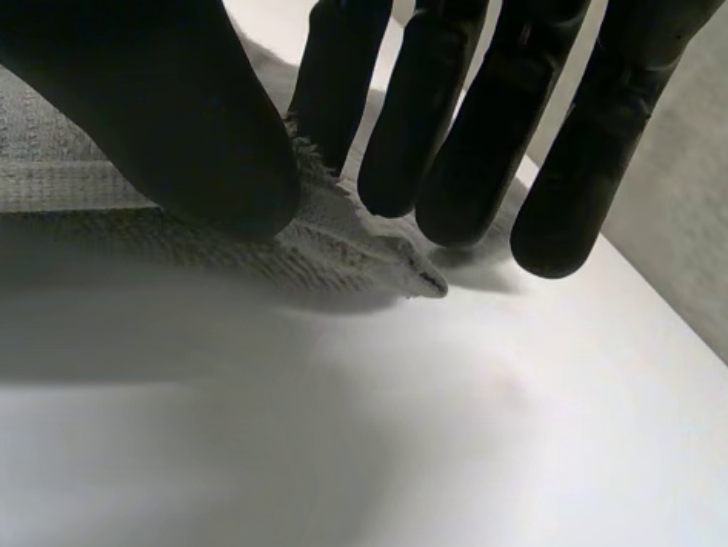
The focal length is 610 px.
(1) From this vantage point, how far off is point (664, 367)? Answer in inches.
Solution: Approximately 16.9 inches.
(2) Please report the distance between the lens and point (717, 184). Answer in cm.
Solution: Approximately 51.8 centimetres.
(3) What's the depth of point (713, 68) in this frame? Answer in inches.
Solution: Approximately 20.6 inches.
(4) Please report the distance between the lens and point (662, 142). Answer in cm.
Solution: Approximately 55.1 centimetres.
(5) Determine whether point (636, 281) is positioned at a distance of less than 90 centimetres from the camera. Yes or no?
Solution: Yes.
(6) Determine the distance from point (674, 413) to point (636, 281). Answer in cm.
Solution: Approximately 16.5 centimetres.
